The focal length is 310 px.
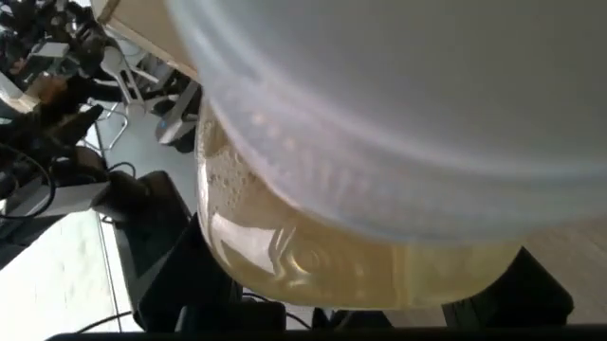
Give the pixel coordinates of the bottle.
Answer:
(360, 170)

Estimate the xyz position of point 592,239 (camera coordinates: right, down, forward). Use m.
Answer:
(0.257, 0.062, 0.272)

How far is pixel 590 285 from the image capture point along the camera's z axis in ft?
0.863

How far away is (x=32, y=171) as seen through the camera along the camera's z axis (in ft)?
1.158

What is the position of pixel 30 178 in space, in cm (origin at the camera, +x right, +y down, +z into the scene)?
(-31.1, 1.1, 35.3)

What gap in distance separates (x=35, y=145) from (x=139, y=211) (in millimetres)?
167

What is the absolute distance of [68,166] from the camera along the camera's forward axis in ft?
1.248

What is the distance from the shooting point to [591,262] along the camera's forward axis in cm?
26.7

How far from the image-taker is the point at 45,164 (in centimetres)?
36.1

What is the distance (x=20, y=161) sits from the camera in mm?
345

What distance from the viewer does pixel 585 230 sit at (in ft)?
0.906

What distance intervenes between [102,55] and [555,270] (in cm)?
190.1

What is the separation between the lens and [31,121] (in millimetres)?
368
